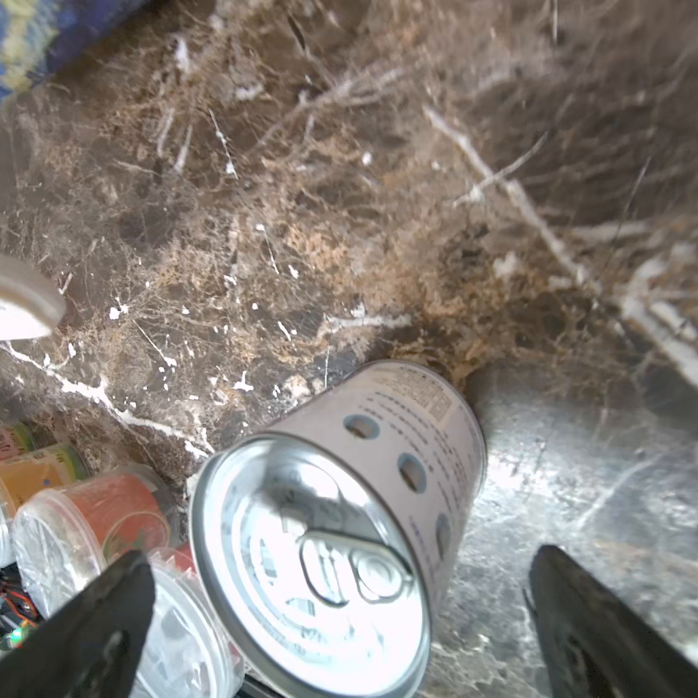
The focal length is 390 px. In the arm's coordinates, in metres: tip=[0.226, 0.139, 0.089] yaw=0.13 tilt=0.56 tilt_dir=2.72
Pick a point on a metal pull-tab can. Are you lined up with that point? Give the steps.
Metal pull-tab can: pixel (328, 520)
Going straight down, the gripper lands at: (345, 565)
Offset right in the picture ≈ -0.005 m
Offset up in the picture ≈ 0.010 m
Picture right, in the arm's axes = (cos(yaw), sin(yaw)) = (cos(0.13), sin(0.13)) = (0.992, 0.130)
Picture up, in the arm's axes = (-sin(yaw), cos(yaw)) = (-0.130, 0.992)
Move = offset right × picture right + offset up × picture up = -0.005 × (0.992, 0.130) + 0.010 × (-0.130, 0.992) = (-0.006, 0.009) m
Target = tip + move = (0.226, 0.139) + (-0.006, 0.009) = (0.220, 0.148) m
Distance to move = √((-0.006)² + 0.009²) = 0.011 m
Lined up (within 0.02 m)? 0.011 < 0.02, so yes
